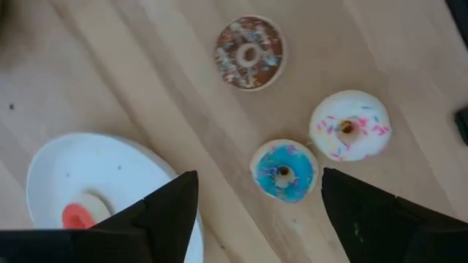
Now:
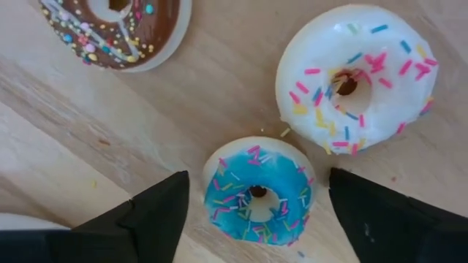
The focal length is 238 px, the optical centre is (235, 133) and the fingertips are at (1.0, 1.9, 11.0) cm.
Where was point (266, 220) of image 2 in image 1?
[284, 187]
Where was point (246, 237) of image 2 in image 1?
[270, 192]
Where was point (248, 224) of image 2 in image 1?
[274, 186]
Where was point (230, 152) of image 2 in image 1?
[277, 144]
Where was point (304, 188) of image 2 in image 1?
[310, 174]
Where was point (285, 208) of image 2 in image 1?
[296, 182]
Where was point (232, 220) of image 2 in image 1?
[266, 181]
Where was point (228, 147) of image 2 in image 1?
[277, 141]
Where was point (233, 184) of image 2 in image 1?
[274, 161]
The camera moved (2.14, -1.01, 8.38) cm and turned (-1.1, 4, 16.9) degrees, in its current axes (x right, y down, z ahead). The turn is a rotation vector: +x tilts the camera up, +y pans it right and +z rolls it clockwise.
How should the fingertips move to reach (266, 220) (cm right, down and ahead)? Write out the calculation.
Same point in image 1: (284, 187)
Lens distortion: small
Corrected for the turn = (284, 187) rotated by (1.1, -4, -16.9) degrees = (280, 168)
Parallax in y = 168 - 220 = -52 px
Pixels from centre = 168 - 133 = 35 px
Depth = (focal length * move down - pixels from centre * move ahead) / parallax = (238 * (-1.01) - 35 * 8.38) / (-52) = (-240.38 - 293.3) / (-52) = -533.68 / (-52) = 10.3 cm
Right of the camera = (x - centre x) * depth / focal length = (266 - 235) * 10.3 / 238 = 1.3 cm
Down from the camera = (y - centre y) * depth / focal length = (220 - 133) * 10.3 / 238 = 3.8 cm
From the fingertips = (right, down, depth) - fingertips = (1.3, 3.8, 10.3) - (1.0, 1.9, 11.0) = (0.3, 1.9, -0.7) cm
Between the fingers? maybe
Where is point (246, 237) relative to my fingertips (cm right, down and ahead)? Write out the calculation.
Same point in image 1: (270, 192)
Lens distortion: small
Corrected for the turn = (270, 192) rotated by (1.1, -4, -16.9) degrees = (268, 177)
Parallax in y = 177 - 237 = -60 px
Pixels from centre = 177 - 133 = 44 px
Depth = (focal length * move down - pixels from centre * move ahead) / parallax = (238 * (-1.01) - 44 * 8.38) / (-60) = (-240.38 - 368.72) / (-60) = -609.1 / (-60) = 10.2 cm
Right of the camera = (x - centre x) * depth / focal length = (246 - 235) * 10.2 / 238 = 0.5 cm
Down from the camera = (y - centre y) * depth / focal length = (237 - 133) * 10.2 / 238 = 4.5 cm
From the fingertips = (right, down, depth) - fingertips = (0.5, 4.5, 10.2) - (1.0, 1.9, 11.0) = (-0.5, 2.6, -0.8) cm
Between the fingers? no
